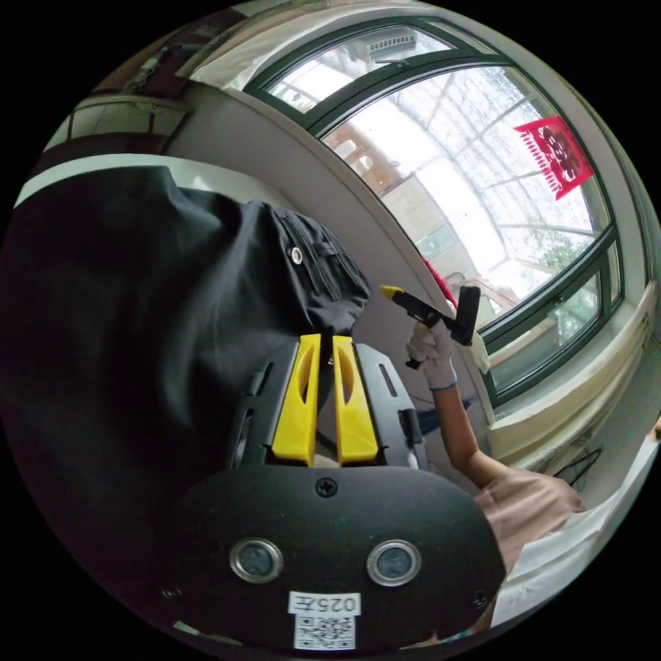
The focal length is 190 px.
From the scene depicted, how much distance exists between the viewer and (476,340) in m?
0.614
